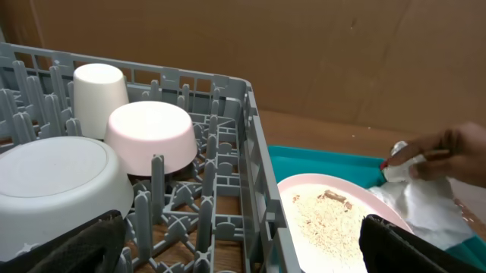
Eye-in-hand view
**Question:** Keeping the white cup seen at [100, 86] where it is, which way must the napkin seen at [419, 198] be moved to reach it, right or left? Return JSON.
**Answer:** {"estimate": "left"}

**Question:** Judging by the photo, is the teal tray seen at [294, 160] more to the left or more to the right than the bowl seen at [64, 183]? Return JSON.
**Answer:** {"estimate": "right"}

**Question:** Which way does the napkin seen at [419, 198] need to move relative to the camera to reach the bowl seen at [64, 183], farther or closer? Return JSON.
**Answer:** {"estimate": "closer"}

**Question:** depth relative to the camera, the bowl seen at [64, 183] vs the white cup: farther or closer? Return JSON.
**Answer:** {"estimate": "closer"}

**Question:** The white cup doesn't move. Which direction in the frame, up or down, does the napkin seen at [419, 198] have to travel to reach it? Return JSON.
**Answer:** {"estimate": "up"}

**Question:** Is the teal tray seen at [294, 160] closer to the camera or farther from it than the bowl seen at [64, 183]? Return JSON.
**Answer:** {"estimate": "farther"}

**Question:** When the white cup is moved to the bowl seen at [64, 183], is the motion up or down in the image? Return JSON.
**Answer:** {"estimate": "down"}

